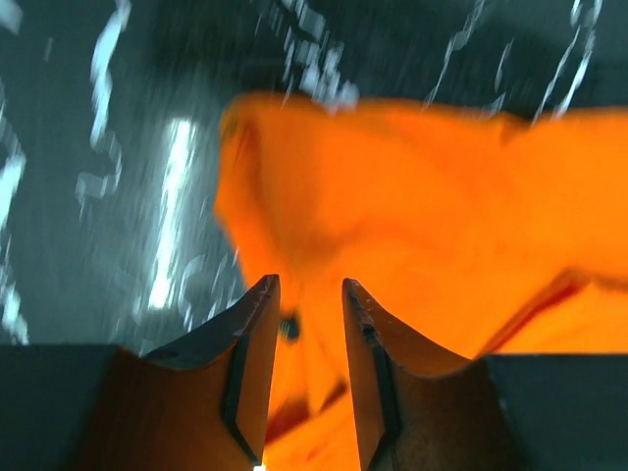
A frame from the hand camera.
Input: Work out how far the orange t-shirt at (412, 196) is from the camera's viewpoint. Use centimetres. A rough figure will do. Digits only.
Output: 18
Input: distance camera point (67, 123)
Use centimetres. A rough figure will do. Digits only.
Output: 15
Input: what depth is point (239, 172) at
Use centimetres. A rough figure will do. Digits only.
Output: 17
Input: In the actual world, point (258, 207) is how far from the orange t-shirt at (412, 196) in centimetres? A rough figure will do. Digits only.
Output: 7
